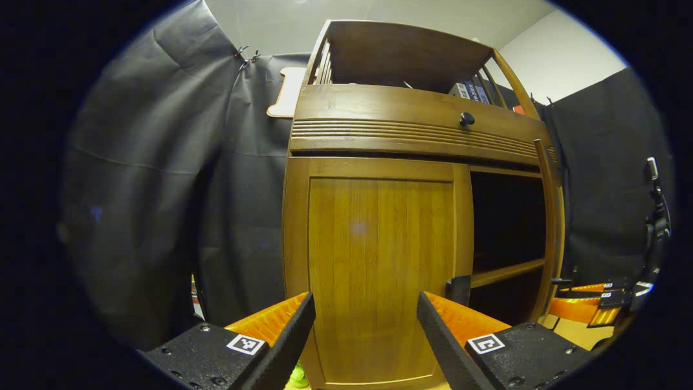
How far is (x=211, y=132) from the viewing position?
1.776ft

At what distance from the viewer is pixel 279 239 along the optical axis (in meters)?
0.624

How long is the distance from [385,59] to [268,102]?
1.632ft

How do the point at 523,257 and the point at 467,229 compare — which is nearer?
the point at 467,229

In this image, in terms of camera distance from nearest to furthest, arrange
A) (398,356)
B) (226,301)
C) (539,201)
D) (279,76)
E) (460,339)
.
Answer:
(460,339) → (398,356) → (539,201) → (226,301) → (279,76)

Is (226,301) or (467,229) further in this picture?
(226,301)

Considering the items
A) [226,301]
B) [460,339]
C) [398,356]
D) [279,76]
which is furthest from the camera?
[279,76]

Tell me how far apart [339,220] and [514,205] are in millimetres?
520

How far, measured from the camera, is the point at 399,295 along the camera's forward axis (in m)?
0.247

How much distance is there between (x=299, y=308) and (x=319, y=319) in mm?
158

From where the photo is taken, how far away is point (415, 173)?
277 mm

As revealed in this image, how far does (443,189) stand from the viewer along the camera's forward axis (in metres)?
0.275

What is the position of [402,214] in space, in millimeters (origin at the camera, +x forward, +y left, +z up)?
(267, -75, -29)

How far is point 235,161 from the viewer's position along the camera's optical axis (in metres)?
0.661

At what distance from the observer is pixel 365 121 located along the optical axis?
296mm

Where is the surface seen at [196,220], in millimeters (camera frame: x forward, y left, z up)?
(514, 469, -82)

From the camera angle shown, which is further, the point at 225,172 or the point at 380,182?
the point at 225,172

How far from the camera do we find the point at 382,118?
29.8 centimetres

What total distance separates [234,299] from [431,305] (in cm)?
68.9

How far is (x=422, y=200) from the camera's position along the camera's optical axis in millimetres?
272

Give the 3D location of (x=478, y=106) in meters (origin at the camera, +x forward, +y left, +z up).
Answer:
(0.314, -0.255, 0.205)

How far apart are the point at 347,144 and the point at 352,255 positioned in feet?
0.561

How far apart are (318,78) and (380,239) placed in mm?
459
